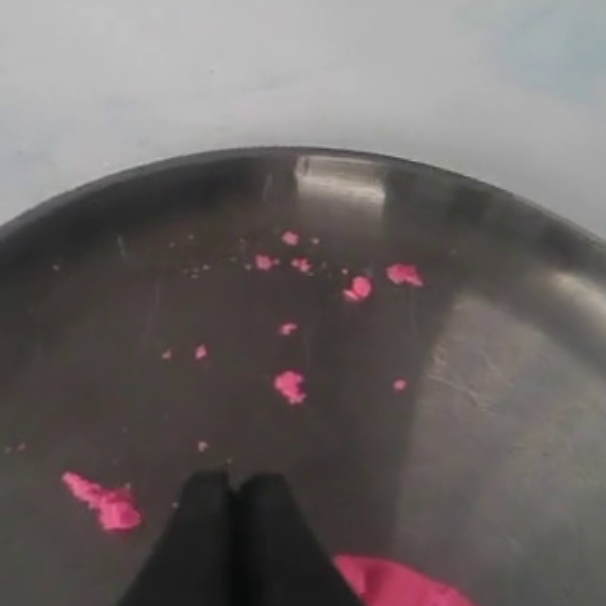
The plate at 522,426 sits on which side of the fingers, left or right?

Right

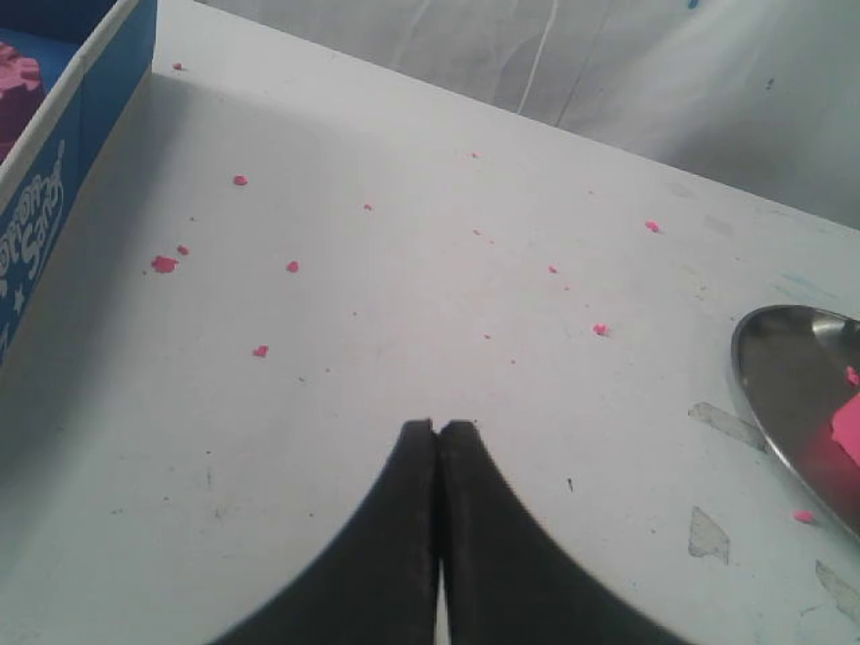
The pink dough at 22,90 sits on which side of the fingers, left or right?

Left

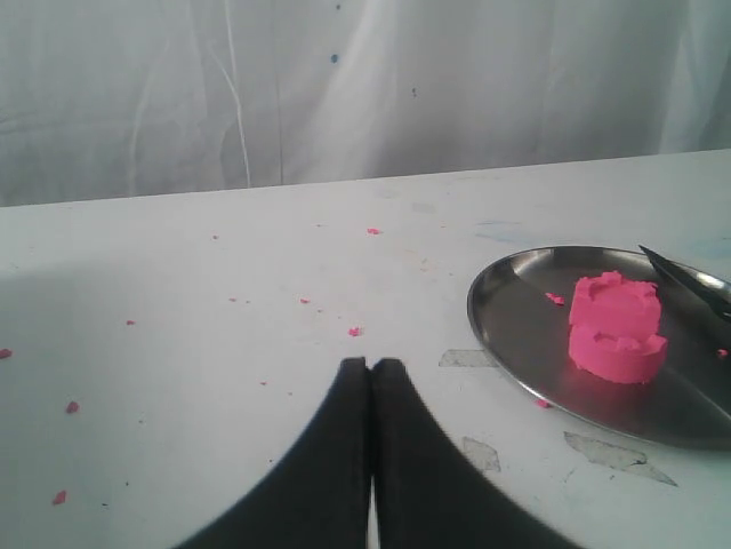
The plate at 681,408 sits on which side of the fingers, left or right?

Right

